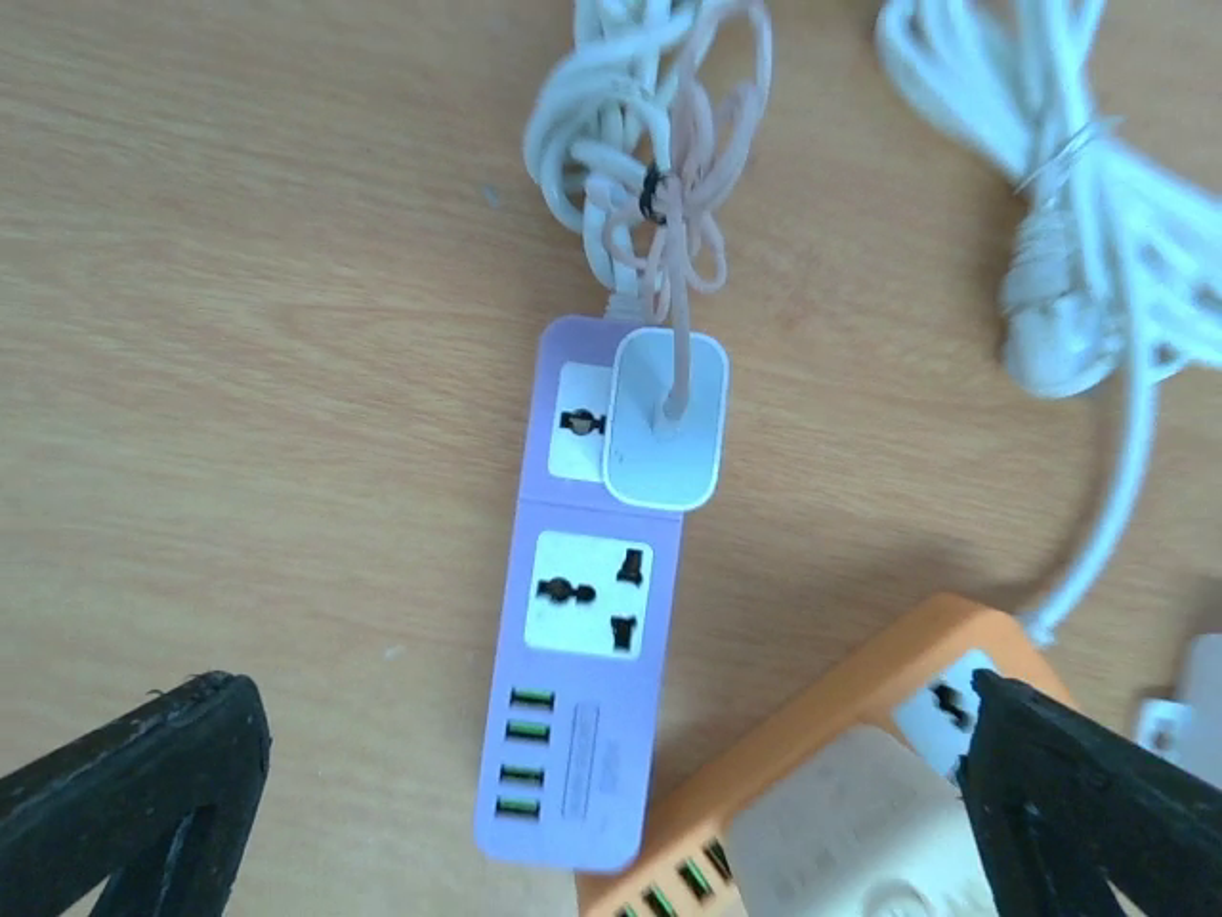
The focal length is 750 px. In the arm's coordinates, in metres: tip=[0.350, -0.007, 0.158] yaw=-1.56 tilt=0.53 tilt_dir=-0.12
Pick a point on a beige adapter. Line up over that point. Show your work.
Beige adapter: pixel (680, 877)
Going straight down, the gripper lands at: (581, 600)
Offset right in the image ≈ 0.030 m
Offset up in the image ≈ -0.078 m
Image right, in the arm's axes = (cos(yaw), sin(yaw)) = (cos(-1.56), sin(-1.56)) = (0.011, -1.000)
Image up, in the arm's axes = (-sin(yaw), cos(yaw)) = (1.000, 0.011)
Move = offset right * image right + offset up * image up = 0.030 * (0.011, -1.000) + (-0.078) * (1.000, 0.011) = (-0.078, -0.031) m
Target = tip + move = (0.350, -0.007) + (-0.078, -0.031) = (0.272, -0.038) m
Length of the move = sqrt((-0.078)^2 + (-0.031)^2) = 0.084 m
Already lined up (within 0.02 m)? 0.084 >= 0.02, so no
